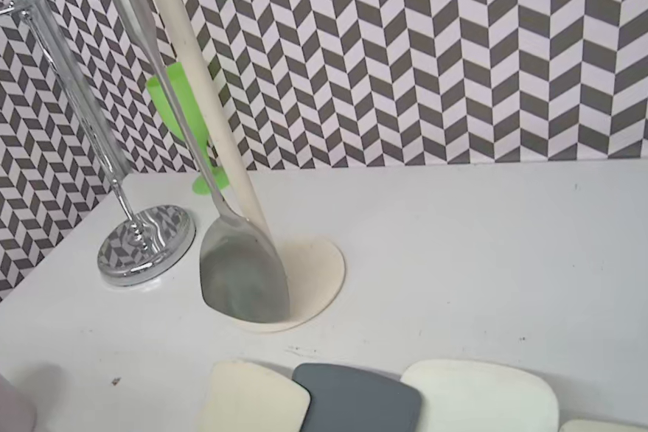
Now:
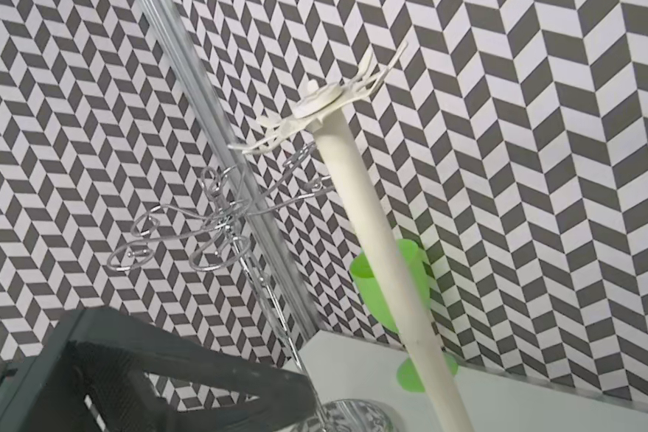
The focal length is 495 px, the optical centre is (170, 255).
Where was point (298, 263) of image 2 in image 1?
[104, 109]
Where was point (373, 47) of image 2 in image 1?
out of view
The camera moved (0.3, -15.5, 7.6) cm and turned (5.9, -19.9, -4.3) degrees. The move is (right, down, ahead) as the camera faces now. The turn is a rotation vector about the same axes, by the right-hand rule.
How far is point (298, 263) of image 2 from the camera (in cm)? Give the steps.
In image 1: (104, 109)
Lens distortion: small, but non-square pixels can throw off triangulation
Depth by eye ≈ 79.4 cm
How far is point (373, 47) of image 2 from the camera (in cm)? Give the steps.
In image 1: out of view, so can't triangulate
Depth by eye ≈ 48.4 cm
